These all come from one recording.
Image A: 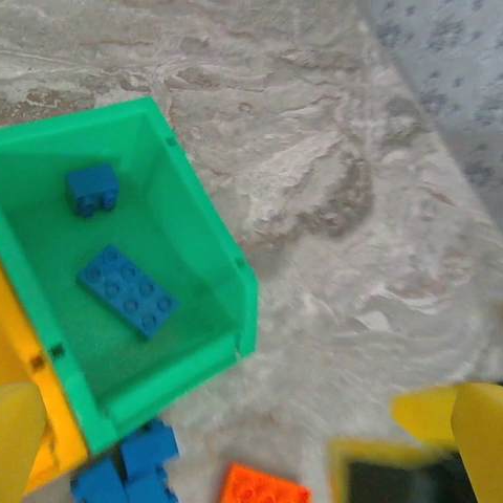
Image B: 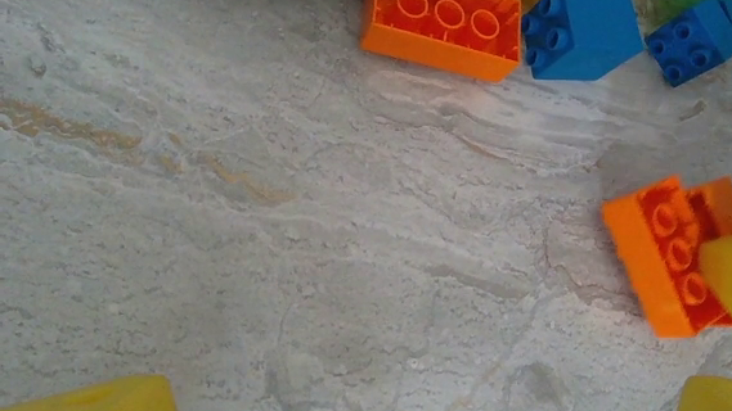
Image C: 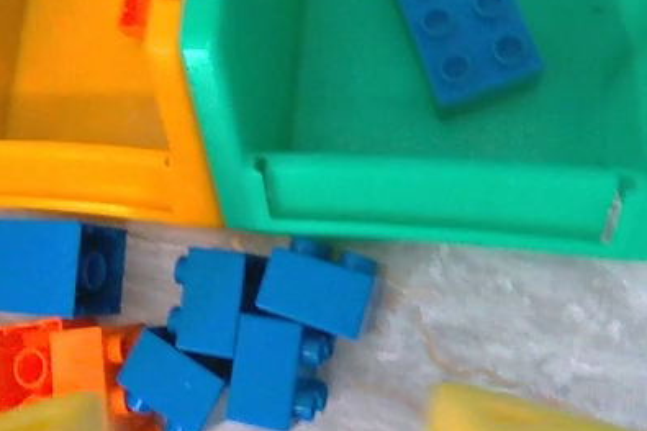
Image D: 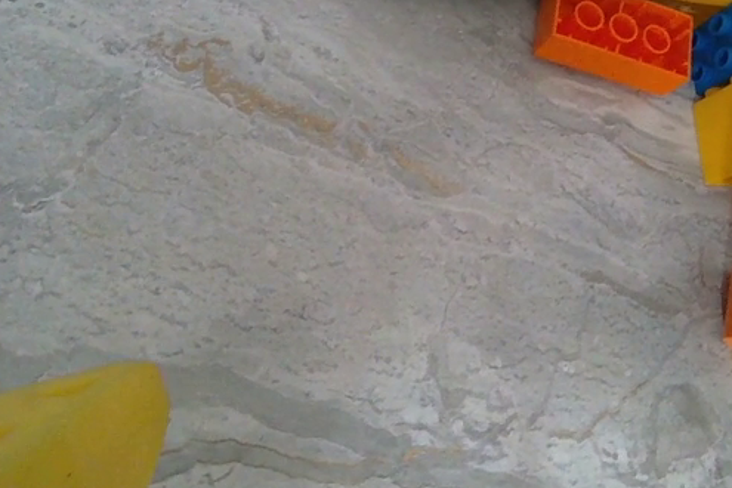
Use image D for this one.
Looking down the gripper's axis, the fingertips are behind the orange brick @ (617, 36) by 172 millimeters.
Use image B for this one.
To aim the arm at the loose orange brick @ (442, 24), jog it 6 millimeters right and 54 millimeters up.
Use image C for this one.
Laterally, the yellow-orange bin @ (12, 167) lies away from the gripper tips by 82 millimeters left.
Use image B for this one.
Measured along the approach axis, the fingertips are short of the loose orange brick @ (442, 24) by 143 millimeters.
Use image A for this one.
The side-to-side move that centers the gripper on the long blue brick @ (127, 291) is 80 millimeters left.
